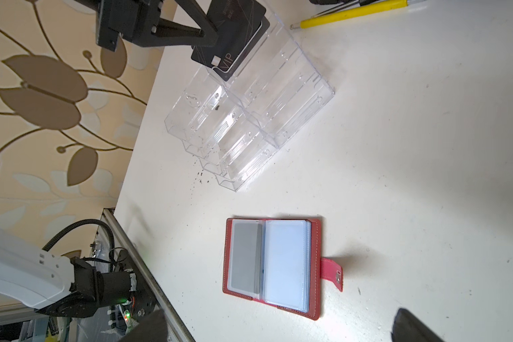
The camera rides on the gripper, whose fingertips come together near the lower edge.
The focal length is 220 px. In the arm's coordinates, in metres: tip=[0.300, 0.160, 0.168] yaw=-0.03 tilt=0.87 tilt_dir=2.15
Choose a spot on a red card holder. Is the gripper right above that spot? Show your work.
Red card holder: at (325, 269)
Where the gripper would land: (367, 282)
Error right in the image ≈ -0.041 m
Error up in the image ≈ 0.009 m
Image right, in the arm's axes = (cos(yaw), sin(yaw)) = (cos(-0.03), sin(-0.03)) = (1.000, -0.030)
Image up, in the arm's axes = (-sin(yaw), cos(yaw)) = (0.030, 1.000)
Move = error right * image right + error up * image up = -0.041 * (1.000, -0.030) + 0.009 * (0.030, 1.000) = (-0.041, 0.010) m
Goal = tip + move = (0.300, 0.160) + (-0.041, 0.010) = (0.259, 0.170) m
Distance to move = sqrt((-0.041)^2 + 0.010^2) = 0.042 m
Lined up (within 0.02 m)? 0.042 >= 0.02, so no
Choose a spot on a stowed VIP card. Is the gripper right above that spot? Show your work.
Stowed VIP card: at (238, 20)
Where the gripper would land: (367, 282)
Error right in the image ≈ -0.093 m
Error up in the image ≈ 0.260 m
Image right, in the arm's axes = (cos(yaw), sin(yaw)) = (cos(-0.03), sin(-0.03)) = (1.000, -0.030)
Image up, in the arm's axes = (-sin(yaw), cos(yaw)) = (0.030, 1.000)
Move = error right * image right + error up * image up = -0.093 * (1.000, -0.030) + 0.260 * (0.030, 1.000) = (-0.085, 0.263) m
Goal = tip + move = (0.300, 0.160) + (-0.085, 0.263) = (0.215, 0.423) m
Distance to move = sqrt((-0.085)^2 + 0.263^2) = 0.276 m
Lined up (within 0.02 m)? 0.276 >= 0.02, so no
